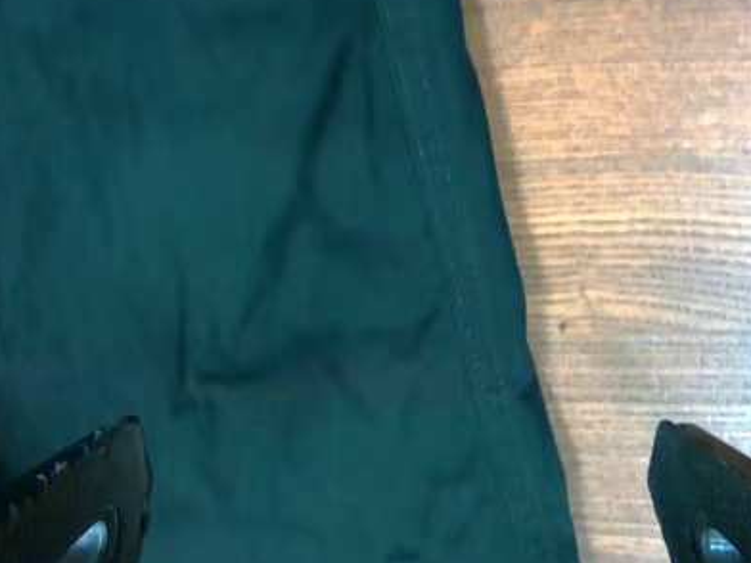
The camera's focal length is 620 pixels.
Is the dark cloth near 158,215 inside 80 millimeters of the manipulator's finger tips?
Answer: No.
